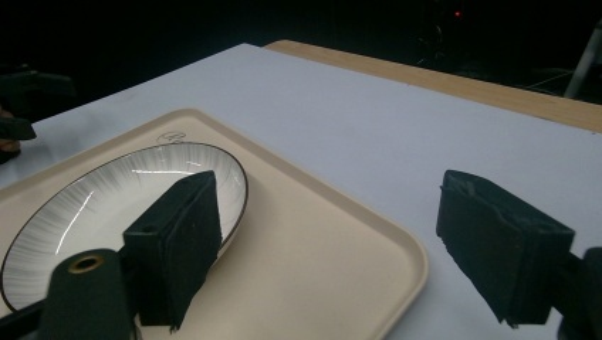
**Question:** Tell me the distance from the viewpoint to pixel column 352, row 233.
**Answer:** It's 23.4 centimeters away.

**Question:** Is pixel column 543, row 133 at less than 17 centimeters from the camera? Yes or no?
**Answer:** no

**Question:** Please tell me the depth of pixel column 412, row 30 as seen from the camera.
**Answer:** Close to 158.3 centimeters.

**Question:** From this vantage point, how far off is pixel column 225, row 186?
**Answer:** It's 28.0 centimeters away.

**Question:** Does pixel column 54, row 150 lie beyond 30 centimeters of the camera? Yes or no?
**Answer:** yes

